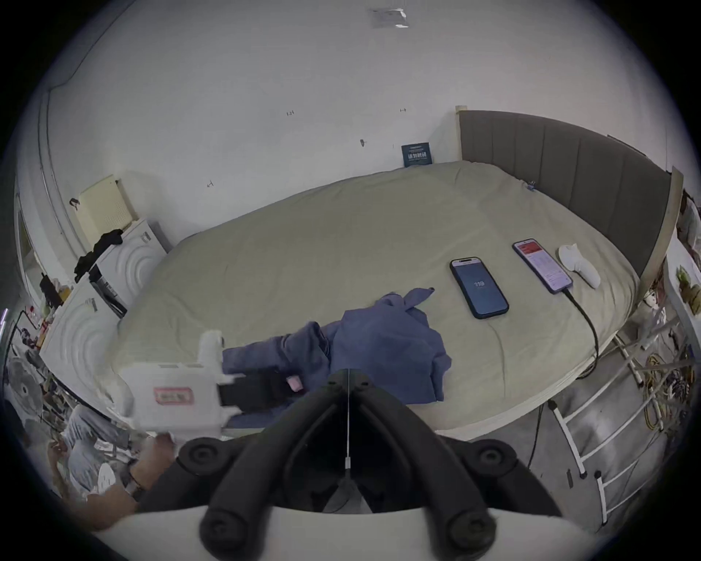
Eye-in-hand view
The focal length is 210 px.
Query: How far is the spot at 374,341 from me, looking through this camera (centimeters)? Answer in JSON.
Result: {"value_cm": 25}
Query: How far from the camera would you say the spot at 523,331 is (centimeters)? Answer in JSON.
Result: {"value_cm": 26}
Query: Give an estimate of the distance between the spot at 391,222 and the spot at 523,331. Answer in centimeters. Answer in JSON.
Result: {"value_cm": 44}
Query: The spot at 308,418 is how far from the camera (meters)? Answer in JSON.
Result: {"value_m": 0.07}
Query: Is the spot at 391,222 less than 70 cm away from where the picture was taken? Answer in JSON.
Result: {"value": true}
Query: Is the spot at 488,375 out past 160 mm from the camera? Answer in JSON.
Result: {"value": true}
